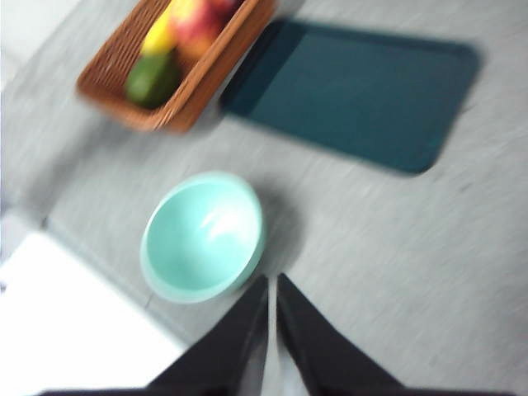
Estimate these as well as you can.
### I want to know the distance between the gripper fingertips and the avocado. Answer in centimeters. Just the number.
42.5

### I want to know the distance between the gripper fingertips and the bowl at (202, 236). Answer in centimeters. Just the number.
28.8

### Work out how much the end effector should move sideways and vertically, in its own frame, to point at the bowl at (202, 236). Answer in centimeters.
left: 7.4, down: 11.3

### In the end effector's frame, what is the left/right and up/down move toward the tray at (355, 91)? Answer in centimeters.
right: 9.3, up: 3.2

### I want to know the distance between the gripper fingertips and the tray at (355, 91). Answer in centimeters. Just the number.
33.5

